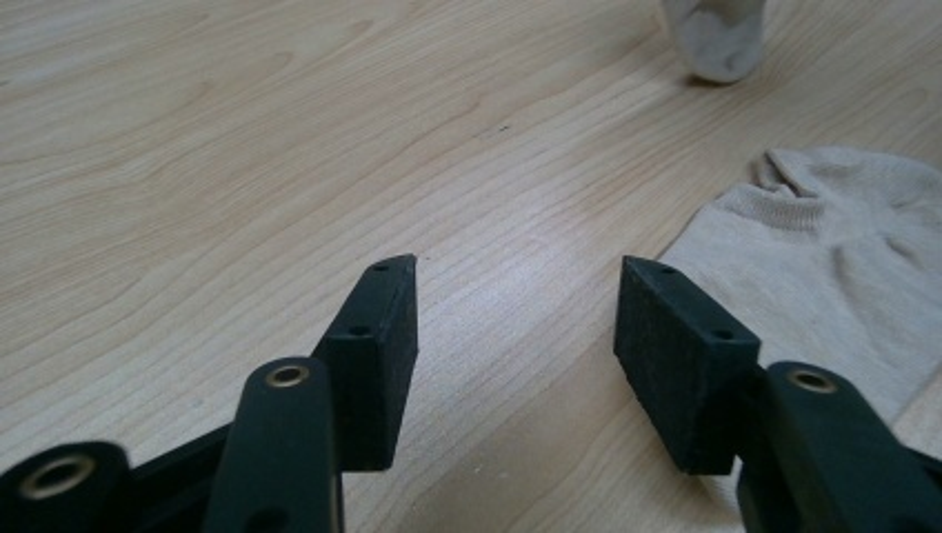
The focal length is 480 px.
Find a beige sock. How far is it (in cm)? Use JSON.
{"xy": [714, 27], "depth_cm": 22.5}
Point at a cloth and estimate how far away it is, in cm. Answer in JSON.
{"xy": [809, 249], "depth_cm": 18.3}
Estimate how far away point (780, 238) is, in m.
0.186
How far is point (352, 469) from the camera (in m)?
0.081
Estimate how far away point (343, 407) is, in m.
0.077
